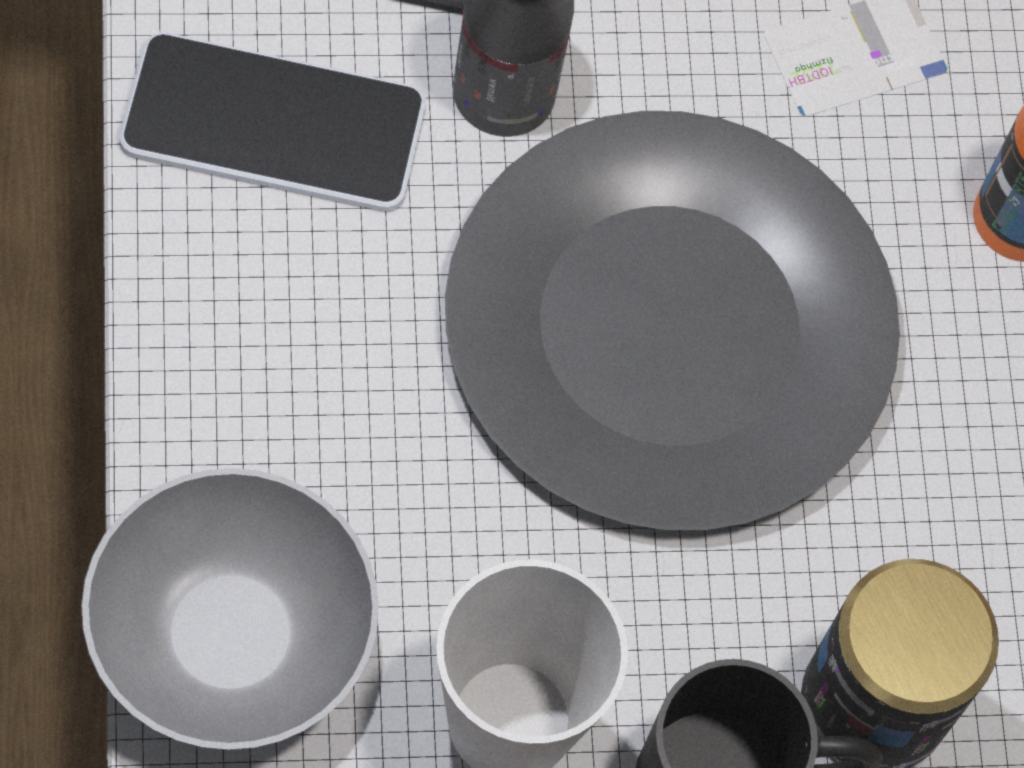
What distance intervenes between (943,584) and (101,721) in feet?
3.08

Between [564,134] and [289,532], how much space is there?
0.26 meters

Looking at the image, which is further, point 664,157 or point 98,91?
point 98,91

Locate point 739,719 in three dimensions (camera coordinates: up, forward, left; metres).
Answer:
(-0.162, 1.526, -0.110)

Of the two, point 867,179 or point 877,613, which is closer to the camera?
point 877,613

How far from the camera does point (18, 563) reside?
2.28 metres

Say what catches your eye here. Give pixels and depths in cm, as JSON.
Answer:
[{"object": "bowl", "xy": [230, 608], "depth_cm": 152.5}, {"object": "can", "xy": [902, 659], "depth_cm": 143.3}]

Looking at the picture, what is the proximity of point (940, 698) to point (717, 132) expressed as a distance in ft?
1.16

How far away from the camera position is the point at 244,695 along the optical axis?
59.41 inches

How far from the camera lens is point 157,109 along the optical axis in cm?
162.0

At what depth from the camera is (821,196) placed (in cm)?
162.7

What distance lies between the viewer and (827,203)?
5.335 feet

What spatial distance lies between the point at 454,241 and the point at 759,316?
160 mm

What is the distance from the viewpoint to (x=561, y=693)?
1.52 m

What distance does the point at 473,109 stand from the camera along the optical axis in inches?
64.00

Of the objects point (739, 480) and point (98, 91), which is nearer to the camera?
point (739, 480)

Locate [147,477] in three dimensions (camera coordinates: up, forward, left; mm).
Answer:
(-46, 1552, 179)

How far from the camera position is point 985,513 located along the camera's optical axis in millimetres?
1583
